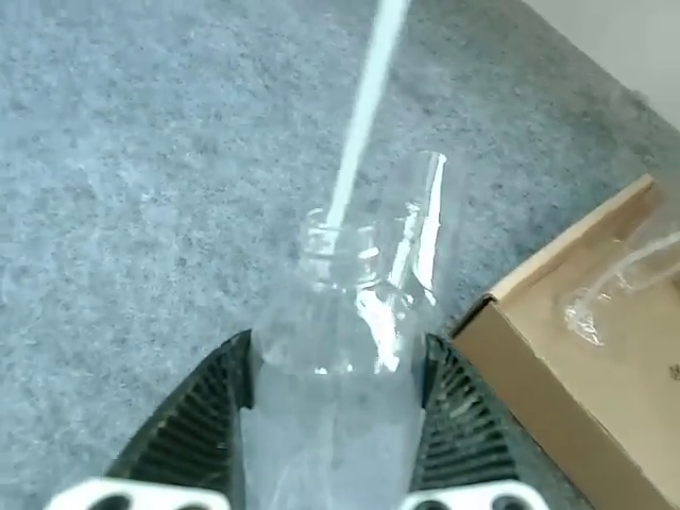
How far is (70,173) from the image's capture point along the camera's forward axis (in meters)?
0.223

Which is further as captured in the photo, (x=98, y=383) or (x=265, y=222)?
(x=265, y=222)

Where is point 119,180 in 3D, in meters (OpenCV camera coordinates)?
(-0.110, -0.036, 0.227)

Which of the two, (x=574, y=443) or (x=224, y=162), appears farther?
(x=224, y=162)

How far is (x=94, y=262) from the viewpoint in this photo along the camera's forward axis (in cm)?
20.1

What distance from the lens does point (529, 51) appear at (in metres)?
0.400

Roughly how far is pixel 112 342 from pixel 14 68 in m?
0.173

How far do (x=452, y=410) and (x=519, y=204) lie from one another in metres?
0.214

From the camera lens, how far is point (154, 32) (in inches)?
11.68

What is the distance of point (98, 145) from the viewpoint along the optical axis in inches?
9.31

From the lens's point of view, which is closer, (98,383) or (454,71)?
(98,383)

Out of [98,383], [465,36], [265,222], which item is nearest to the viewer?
[98,383]

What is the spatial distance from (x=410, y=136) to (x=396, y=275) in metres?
0.115

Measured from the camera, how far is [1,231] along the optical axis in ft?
0.652

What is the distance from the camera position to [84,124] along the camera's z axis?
0.242 metres

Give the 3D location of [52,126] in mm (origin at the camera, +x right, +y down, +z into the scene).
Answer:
(-147, -63, 236)

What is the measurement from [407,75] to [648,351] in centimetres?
22.5

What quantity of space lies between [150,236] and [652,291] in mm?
265

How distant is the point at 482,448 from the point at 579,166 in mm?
286

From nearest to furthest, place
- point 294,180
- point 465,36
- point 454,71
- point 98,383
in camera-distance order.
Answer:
point 98,383 < point 294,180 < point 454,71 < point 465,36

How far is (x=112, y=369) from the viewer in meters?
0.178

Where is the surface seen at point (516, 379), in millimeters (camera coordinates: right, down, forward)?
(65, 49, 190)

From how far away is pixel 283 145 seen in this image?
0.267m
